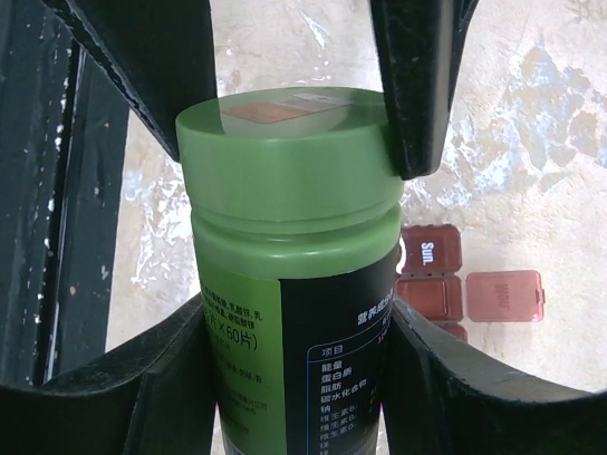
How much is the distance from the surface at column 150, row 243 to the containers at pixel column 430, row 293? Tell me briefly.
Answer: Close to 173 millimetres.
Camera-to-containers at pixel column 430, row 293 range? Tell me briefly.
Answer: 250 millimetres from the camera.
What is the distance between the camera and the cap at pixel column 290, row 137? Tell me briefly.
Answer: About 74 millimetres from the camera.
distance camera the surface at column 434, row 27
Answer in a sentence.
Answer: I'd estimate 62 millimetres.
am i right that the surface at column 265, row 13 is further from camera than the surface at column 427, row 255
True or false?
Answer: True.
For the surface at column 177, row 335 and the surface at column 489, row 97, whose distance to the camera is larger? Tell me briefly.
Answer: The surface at column 489, row 97, I'd say.
